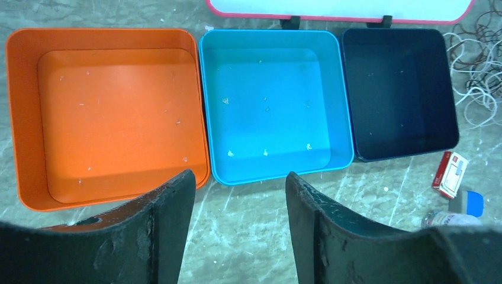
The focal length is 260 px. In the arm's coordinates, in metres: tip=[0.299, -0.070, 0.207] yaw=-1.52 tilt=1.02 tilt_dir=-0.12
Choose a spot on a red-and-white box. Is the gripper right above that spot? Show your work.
Red-and-white box: pixel (450, 171)
Going straight down, the gripper lands at: (211, 172)
Error right in the picture ≈ 0.403 m
Error up in the picture ≈ 0.003 m
Picture right, in the arm's axes = (cos(yaw), sin(yaw)) = (cos(-1.52), sin(-1.52)) = (0.051, -0.999)
Picture up, in the arm's axes = (-sin(yaw), cos(yaw)) = (0.999, 0.051)
Move = error right × picture right + error up × picture up = 0.403 × (0.051, -0.999) + 0.003 × (0.999, 0.051) = (0.024, -0.402) m
New position = tip + move = (0.299, -0.070) + (0.024, -0.402) = (0.323, -0.472) m
Distance to move = √(0.024² + (-0.402)²) = 0.403 m
Lined up (within 0.02 m)? 0.403 ≥ 0.02, so no
